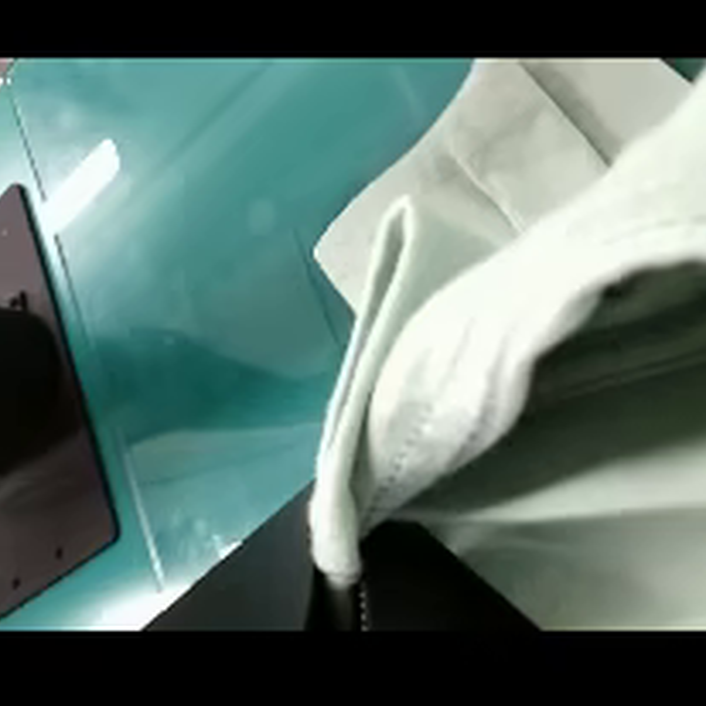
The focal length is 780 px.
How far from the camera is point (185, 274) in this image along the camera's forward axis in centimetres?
48.0

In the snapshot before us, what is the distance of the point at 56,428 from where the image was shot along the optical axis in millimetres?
535

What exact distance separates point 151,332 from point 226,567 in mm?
394

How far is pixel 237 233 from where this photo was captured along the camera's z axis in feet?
1.502

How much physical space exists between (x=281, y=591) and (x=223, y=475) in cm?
34.2

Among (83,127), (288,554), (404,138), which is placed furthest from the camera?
(83,127)

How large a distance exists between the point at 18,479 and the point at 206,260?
9.19 inches

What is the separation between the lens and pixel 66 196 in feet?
1.826

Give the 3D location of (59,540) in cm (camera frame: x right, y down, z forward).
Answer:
(-20.3, 13.0, 52.5)

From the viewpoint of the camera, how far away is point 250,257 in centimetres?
45.0

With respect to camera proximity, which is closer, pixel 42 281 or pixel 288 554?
pixel 288 554

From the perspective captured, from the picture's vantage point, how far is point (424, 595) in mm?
112

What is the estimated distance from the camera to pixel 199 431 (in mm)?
462

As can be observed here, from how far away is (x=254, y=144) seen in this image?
455 mm

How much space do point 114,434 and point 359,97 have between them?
264 mm

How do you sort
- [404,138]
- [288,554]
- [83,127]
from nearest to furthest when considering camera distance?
[288,554] < [404,138] < [83,127]

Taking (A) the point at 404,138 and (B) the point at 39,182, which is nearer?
(A) the point at 404,138

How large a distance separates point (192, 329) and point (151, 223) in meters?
0.082

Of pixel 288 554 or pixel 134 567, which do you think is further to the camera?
pixel 134 567

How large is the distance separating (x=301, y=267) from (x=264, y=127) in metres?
0.088

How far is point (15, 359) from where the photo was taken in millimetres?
503

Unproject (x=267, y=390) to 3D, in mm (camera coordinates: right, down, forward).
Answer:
(-48, 21, 434)

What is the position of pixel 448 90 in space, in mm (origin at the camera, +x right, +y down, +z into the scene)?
(45, -124, 381)
